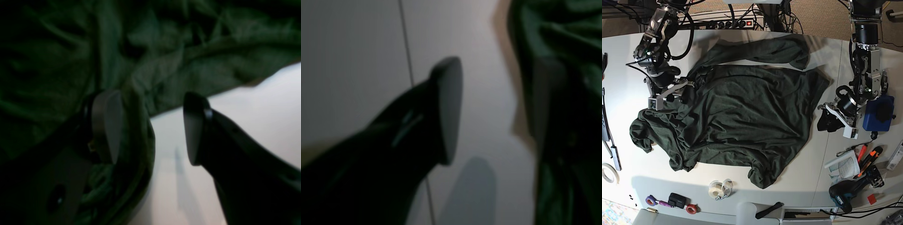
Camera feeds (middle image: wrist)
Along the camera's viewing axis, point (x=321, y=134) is 13.8 cm out.
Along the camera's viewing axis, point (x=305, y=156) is 13.4 cm out.
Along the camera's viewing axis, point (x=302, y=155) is 13.4 cm out.
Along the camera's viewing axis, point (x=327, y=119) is 14.0 cm out.
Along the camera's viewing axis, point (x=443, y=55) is 15.7 cm out.
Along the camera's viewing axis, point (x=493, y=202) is 13.7 cm out.
